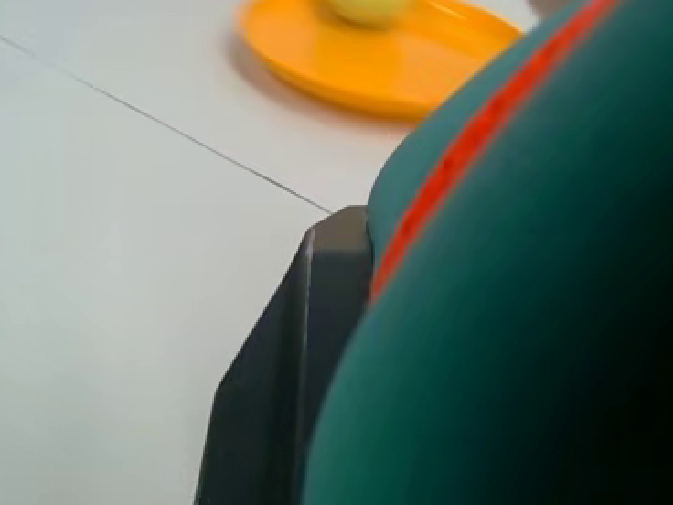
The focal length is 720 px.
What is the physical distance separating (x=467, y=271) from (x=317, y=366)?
0.02 meters

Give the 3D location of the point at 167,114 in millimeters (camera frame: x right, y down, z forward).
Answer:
(-85, -70, 360)

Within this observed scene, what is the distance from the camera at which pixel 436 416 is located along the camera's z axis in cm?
5.8

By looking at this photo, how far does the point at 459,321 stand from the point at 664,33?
26 millimetres

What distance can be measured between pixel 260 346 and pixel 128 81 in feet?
1.13

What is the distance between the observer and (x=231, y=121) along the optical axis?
14.31 inches

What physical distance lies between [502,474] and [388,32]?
466mm

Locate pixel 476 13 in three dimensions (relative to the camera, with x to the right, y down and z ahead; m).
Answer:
(0.101, -0.173, 0.510)

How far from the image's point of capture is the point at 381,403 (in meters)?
0.06

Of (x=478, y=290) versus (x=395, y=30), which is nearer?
(x=478, y=290)

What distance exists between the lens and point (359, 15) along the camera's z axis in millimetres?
475

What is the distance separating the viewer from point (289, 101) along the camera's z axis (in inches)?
15.30

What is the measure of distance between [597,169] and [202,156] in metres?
0.30

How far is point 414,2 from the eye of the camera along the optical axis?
1.643 feet

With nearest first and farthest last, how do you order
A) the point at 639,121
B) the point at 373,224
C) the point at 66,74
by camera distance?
the point at 639,121 < the point at 373,224 < the point at 66,74

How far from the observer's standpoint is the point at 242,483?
63 mm

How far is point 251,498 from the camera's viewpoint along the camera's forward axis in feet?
0.20

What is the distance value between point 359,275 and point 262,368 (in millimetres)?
14

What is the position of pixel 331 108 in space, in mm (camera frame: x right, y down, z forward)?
(-2, -78, 389)

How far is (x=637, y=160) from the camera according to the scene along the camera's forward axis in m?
0.05

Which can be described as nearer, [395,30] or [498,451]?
[498,451]

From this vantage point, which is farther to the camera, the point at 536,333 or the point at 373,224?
the point at 373,224

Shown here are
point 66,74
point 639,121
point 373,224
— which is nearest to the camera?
point 639,121
